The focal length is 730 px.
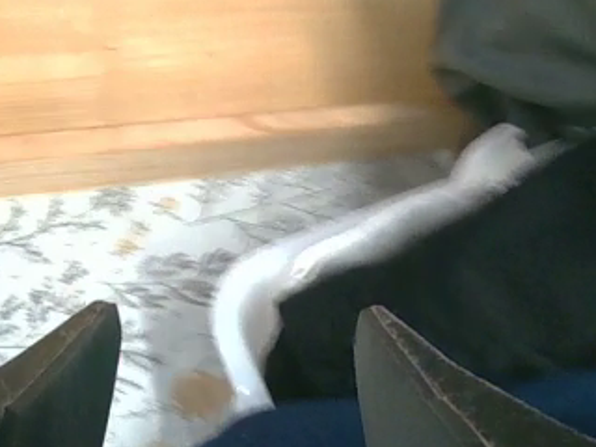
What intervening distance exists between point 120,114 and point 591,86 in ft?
0.932

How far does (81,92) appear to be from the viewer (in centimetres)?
47.2

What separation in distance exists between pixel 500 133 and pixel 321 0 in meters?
0.217

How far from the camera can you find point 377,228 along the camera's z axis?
37.2 cm

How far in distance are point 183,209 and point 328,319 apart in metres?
0.166

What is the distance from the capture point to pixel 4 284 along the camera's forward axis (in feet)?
1.350

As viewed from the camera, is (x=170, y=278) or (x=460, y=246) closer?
(x=460, y=246)

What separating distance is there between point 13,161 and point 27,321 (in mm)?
92

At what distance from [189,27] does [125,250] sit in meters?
0.177

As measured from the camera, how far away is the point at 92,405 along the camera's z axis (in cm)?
12.7

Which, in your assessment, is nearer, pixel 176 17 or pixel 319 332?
pixel 319 332

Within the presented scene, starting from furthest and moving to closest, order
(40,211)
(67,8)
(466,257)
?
(67,8)
(40,211)
(466,257)

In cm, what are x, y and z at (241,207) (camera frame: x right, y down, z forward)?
(-3.8, -1.1, 47.8)

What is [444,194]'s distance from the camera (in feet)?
1.283

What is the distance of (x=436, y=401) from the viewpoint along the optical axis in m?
0.098

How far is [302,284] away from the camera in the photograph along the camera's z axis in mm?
349

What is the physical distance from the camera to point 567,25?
0.397 meters

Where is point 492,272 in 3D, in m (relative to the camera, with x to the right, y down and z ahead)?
(0.083, 0.021, 0.316)

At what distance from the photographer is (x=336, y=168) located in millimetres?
514

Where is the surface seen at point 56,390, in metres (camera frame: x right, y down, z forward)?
(-0.035, 0.024, 0.103)

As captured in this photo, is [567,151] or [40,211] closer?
[567,151]

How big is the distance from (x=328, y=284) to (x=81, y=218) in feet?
0.592

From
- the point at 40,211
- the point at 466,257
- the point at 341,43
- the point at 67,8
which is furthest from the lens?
the point at 341,43
